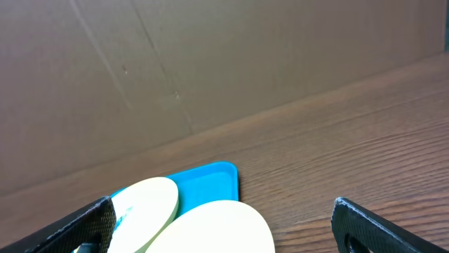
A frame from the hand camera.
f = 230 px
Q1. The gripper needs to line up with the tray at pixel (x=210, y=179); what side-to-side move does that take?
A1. Approximately 2.4 centimetres to the left.

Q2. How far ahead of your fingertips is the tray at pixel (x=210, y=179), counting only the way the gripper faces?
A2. Roughly 27.1 centimetres.

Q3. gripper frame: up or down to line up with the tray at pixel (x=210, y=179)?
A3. You'd move down.

